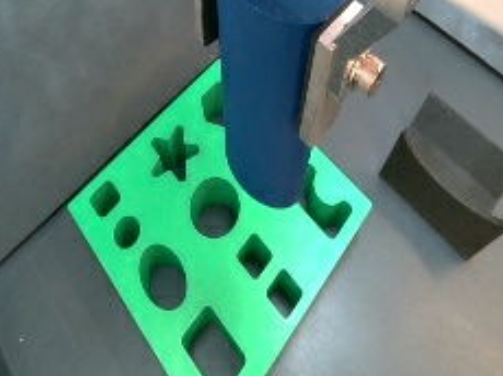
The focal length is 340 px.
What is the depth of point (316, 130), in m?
0.143
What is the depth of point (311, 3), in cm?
12.6
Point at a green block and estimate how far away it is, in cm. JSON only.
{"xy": [162, 267], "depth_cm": 38.0}
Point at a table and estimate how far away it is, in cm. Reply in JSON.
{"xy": [436, 320], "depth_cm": 36.4}
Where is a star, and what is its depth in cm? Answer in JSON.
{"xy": [176, 158], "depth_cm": 42.2}
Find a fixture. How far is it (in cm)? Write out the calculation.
Location: (449, 171)
Edges: (422, 217), (486, 140)
Size in the image = √((486 - 422)² + (217 - 140)²) = 100 px
Physical size ≈ 11.4 cm
Distance = focal length · physical size / size in the image = 340 · 11.4 / 100 = 38.8 cm
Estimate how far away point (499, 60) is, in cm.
51.0
